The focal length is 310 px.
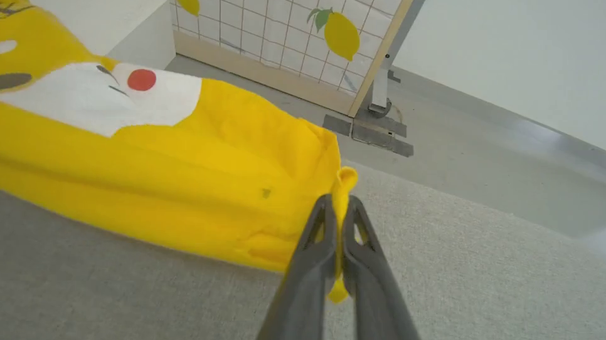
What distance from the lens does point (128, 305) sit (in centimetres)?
16.2

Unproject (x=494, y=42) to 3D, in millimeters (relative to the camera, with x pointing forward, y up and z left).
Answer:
(753, 328, -490)

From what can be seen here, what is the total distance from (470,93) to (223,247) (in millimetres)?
940

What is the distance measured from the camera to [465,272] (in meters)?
0.225

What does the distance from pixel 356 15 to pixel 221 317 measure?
613 mm

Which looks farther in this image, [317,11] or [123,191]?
[317,11]

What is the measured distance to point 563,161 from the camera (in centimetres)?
95.0

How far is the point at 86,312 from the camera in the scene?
15.6 centimetres

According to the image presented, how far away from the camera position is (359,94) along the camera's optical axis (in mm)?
766

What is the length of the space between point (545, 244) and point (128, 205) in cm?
34.3

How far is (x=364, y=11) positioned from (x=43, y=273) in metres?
0.630

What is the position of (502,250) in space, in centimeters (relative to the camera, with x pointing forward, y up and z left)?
(25.1, -6.9, -17.1)

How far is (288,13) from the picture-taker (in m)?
0.650

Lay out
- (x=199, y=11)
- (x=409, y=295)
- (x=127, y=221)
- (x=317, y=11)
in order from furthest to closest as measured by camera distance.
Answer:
(x=199, y=11)
(x=317, y=11)
(x=409, y=295)
(x=127, y=221)

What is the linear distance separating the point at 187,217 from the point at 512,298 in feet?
0.781

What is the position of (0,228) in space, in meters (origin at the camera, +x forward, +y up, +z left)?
(0.169, -0.031, 0.160)

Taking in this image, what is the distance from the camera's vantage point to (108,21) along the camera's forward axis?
24.06 inches

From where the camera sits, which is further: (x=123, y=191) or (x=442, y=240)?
(x=442, y=240)

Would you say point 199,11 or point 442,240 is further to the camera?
point 199,11

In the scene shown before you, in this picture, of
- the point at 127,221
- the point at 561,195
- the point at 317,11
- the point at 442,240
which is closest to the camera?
the point at 127,221

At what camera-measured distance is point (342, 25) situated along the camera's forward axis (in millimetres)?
641

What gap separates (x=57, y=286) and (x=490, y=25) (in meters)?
0.912

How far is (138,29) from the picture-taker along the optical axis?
2.063ft
